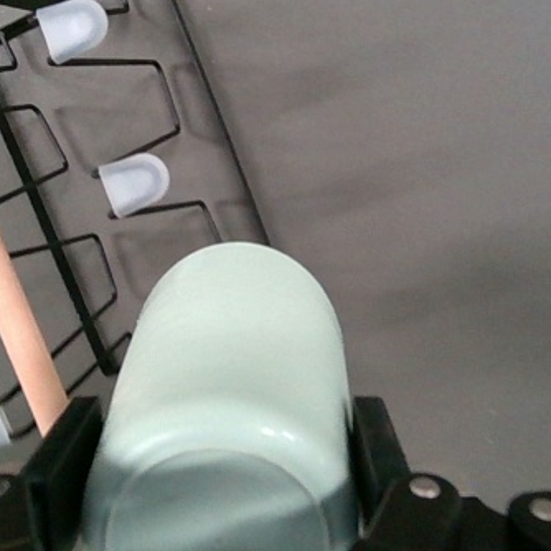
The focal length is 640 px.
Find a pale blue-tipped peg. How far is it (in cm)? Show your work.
Position in the image: (73, 25)
Endpoints: (45, 37), (106, 17)
Size in pixels = sqrt((106 - 45)**2 + (37 - 17)**2) = 64 px
True size ~ 2.4 cm
Depth = focal length * true size / size in pixels = 640 * 2.4 / 64 = 24.0 cm
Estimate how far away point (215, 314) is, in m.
0.173
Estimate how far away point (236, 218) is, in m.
0.399
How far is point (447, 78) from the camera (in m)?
0.371
